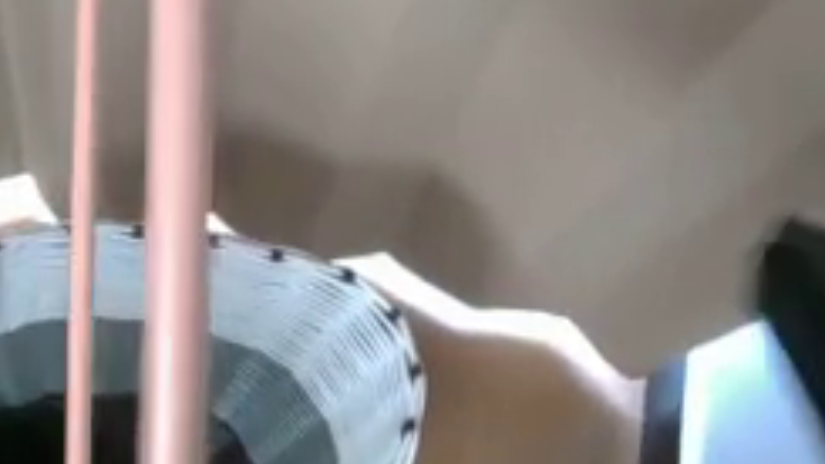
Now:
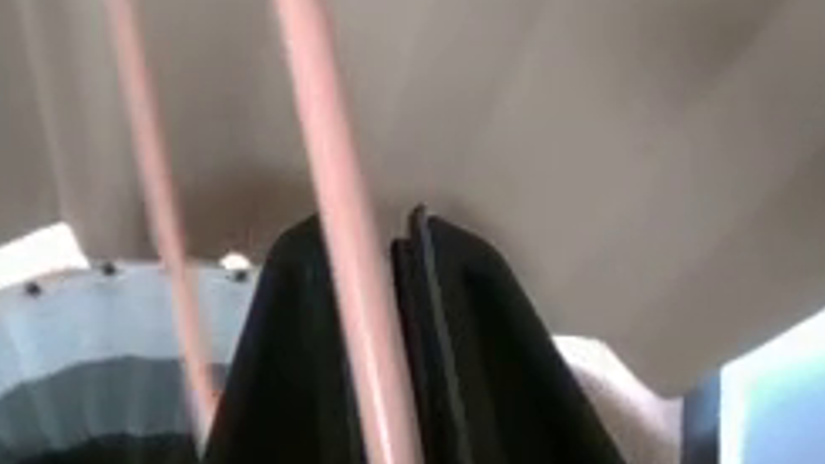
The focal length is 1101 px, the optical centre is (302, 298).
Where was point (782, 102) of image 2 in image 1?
[776, 89]
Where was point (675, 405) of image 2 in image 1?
[638, 386]
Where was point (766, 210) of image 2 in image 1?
[748, 196]
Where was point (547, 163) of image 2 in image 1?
[529, 137]
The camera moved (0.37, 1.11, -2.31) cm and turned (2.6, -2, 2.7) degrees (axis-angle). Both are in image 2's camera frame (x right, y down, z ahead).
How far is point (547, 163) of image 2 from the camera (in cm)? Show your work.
In image 1: (529, 137)
Lens distortion: small
With the camera's turn undone = (529, 137) rotated by (-2.6, 2, -2.7) degrees = (561, 175)
Shift in x = 561 − 547 = 14 px
Pixels from centre = 561 − 302 = 259 px
Depth = (focal length × move right − pixels from centre × move ahead) / shift = (1101 × 0.37 − 259 × (-2.31)) / 14 = (407.37 − (-598.29)) / 14 = 1005.66 / 14 = 71.8 cm
